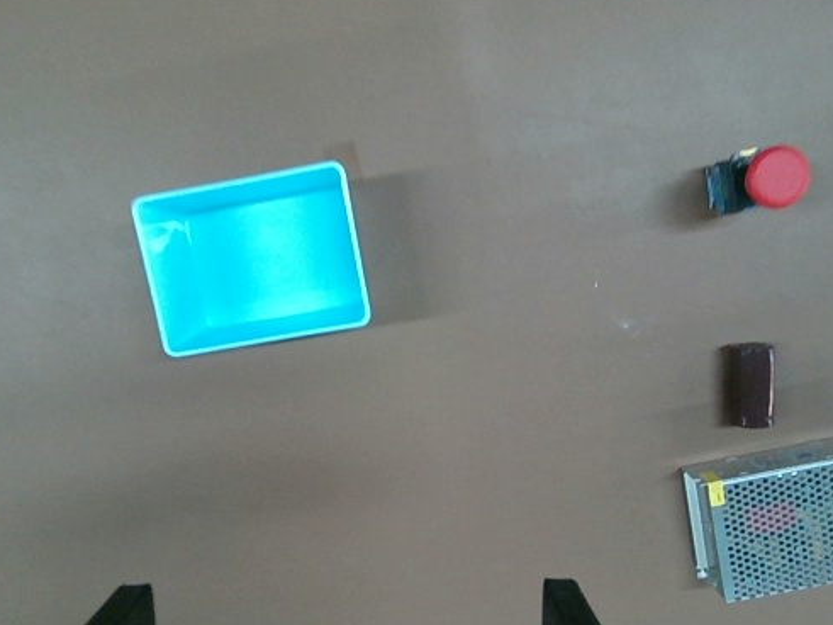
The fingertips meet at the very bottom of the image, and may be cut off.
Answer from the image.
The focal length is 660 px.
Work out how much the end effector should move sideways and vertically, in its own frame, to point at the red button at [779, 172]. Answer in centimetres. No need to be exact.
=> right by 25 centimetres / up by 15 centimetres
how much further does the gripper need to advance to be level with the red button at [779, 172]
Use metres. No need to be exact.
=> 0.26 metres
